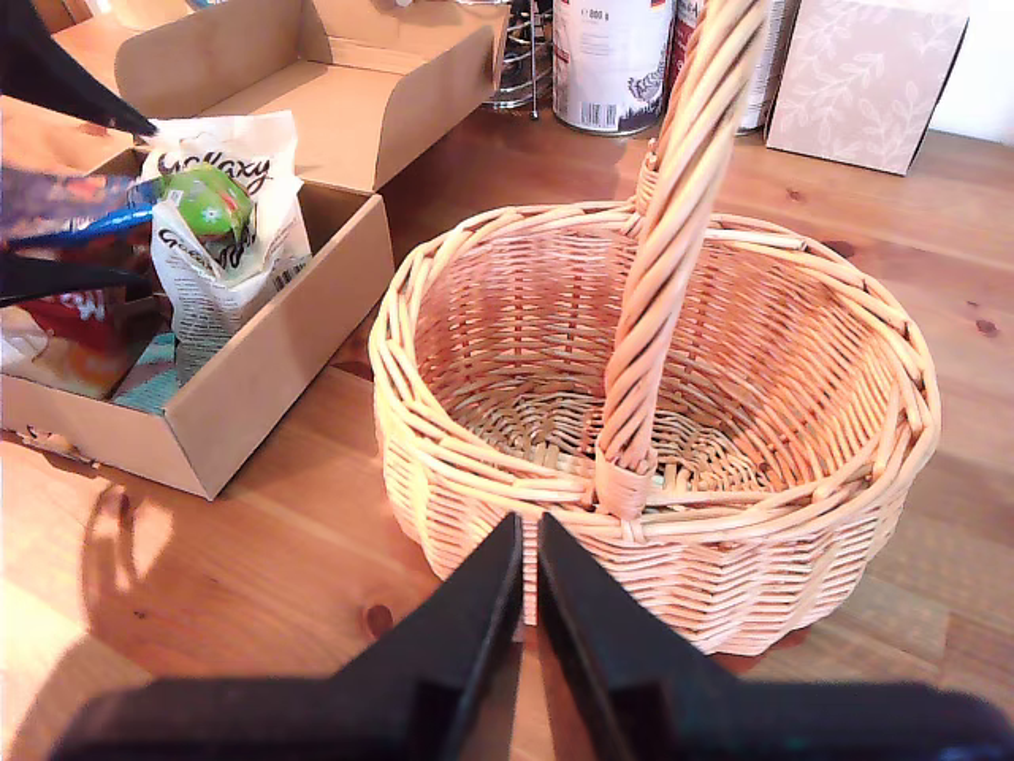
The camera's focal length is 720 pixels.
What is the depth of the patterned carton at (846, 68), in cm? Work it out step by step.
Actual size ≈ 11.2 cm
Opposite edges: (789, 55), (942, 91)
Size in pixels = sqrt((942 - 789)^2 + (91 - 55)^2) = 157 px
Distance = focal length * actual size / size in pixels = 720 * 11.2 / 157 = 51.4 cm
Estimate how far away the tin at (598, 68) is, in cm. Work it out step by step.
Actual size ≈ 9.4 cm
Opposite edges: (553, 68), (664, 68)
Size in pixels = 664 - 553 = 111 px
Distance = focal length * actual size / size in pixels = 720 * 9.4 / 111 = 61.0 cm
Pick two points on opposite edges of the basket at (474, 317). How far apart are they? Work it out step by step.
Actual size ≈ 21.7 cm
Opposite edges: (388, 497), (855, 268)
Size in pixels = sqrt((855 - 388)^2 + (497 - 268)^2) = 520 px
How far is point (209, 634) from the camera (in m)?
0.322
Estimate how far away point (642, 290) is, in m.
0.165
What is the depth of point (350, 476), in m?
0.382
